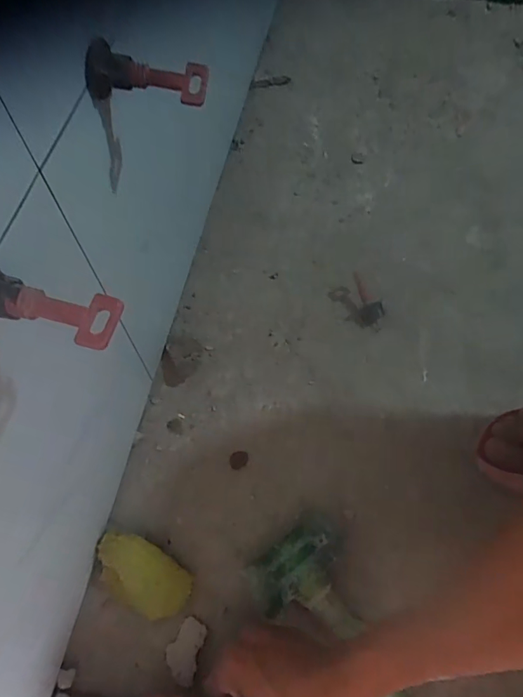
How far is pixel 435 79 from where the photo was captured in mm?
769

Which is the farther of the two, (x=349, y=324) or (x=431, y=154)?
(x=431, y=154)

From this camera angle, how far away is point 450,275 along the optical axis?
1.994 feet

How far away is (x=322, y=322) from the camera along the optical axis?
571 millimetres

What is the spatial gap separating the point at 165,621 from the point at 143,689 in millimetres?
52

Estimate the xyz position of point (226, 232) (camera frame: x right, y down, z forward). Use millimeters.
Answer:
(-48, -157, 631)

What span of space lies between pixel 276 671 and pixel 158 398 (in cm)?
28.7

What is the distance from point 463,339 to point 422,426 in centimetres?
12.8

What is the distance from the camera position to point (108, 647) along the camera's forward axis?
419 millimetres

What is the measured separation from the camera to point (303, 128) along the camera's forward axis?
0.721 metres

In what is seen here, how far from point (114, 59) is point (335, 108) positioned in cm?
54.9

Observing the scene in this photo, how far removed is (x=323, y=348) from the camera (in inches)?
21.89

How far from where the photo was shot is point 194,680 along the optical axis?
1.334ft

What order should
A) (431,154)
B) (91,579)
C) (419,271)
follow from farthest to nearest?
(431,154) > (419,271) > (91,579)

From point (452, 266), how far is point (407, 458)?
27.0cm

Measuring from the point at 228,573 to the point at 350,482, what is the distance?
150 millimetres

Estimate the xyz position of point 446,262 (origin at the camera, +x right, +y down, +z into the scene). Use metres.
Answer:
(0.244, -0.113, 0.616)

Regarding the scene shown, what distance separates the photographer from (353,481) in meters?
0.487

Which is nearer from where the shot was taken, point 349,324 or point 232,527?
point 232,527

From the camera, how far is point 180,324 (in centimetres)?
57.0

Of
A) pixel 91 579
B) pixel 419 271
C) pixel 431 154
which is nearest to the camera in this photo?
pixel 91 579

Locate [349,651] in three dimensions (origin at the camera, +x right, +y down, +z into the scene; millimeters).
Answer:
(60, 206, 318)

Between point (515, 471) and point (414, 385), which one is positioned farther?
point (414, 385)
